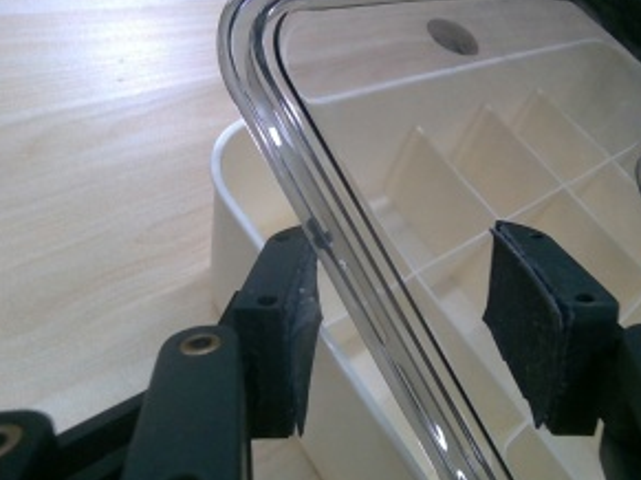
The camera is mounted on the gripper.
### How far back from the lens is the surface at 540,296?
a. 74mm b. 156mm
a. 74mm

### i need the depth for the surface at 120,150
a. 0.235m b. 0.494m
a. 0.235m

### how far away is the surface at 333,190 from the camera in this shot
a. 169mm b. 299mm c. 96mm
c. 96mm

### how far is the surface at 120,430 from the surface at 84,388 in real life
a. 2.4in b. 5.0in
b. 5.0in

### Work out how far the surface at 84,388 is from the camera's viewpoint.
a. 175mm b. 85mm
a. 175mm

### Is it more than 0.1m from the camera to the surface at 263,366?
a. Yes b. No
b. No

